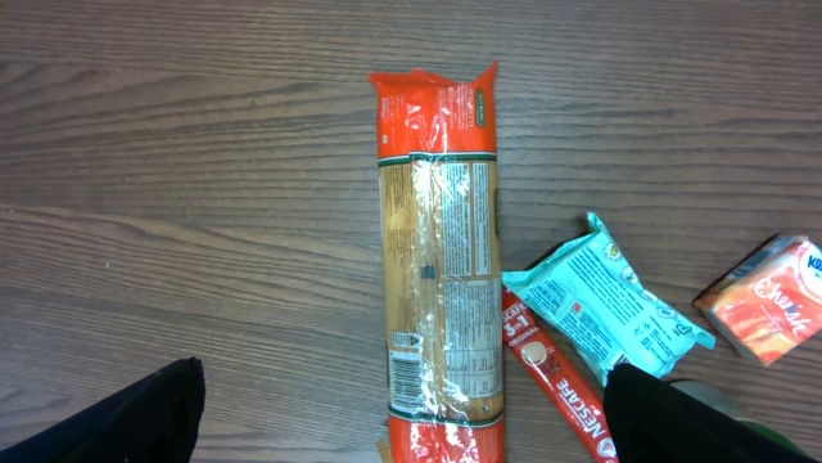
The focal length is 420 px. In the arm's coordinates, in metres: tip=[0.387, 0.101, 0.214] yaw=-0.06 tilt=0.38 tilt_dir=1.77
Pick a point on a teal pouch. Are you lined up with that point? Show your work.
Teal pouch: pixel (581, 288)
Where the gripper would land: (437, 264)
Offset right in the image: about 0.095 m
Offset up in the image: about -0.015 m
Image right, in the arm's axes = (cos(yaw), sin(yaw)) = (cos(-0.06), sin(-0.06)) = (0.998, -0.060)
Image up, in the arm's axes = (-sin(yaw), cos(yaw)) = (0.060, 0.998)
Move = offset right * image right + offset up * image up = 0.095 * (0.998, -0.060) + (-0.015) * (0.060, 0.998) = (0.094, -0.021) m
New position = tip + move = (0.387, 0.101) + (0.094, -0.021) = (0.481, 0.080) m
Length of the move = sqrt(0.094^2 + (-0.021)^2) = 0.096 m
Lined up (within 0.02 m)? 0.096 >= 0.02, so no
